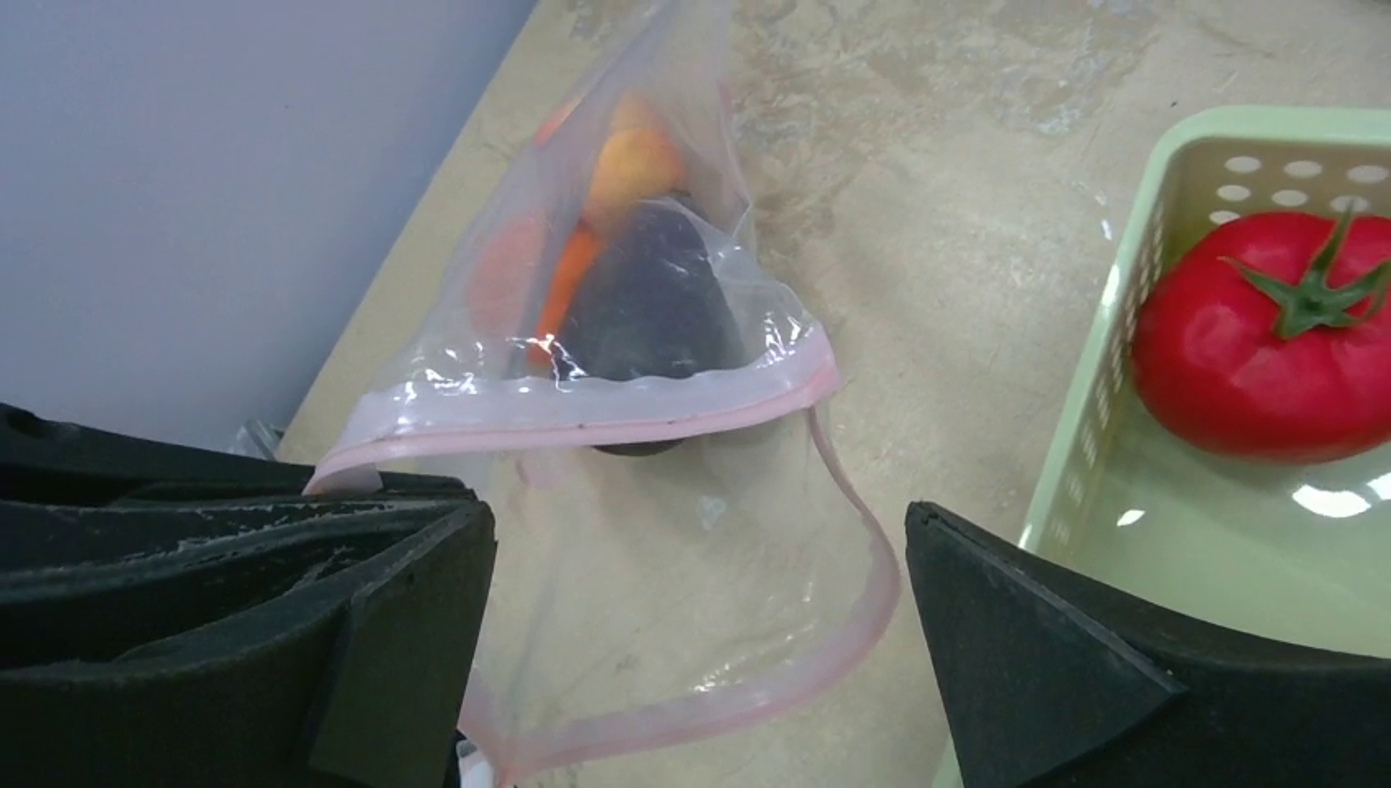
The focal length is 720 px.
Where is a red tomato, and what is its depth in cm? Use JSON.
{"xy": [1262, 329], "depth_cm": 20.1}
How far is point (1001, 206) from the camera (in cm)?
31.6
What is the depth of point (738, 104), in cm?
39.9
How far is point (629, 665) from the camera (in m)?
0.35
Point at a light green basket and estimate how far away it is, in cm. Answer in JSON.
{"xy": [1249, 160], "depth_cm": 21.2}
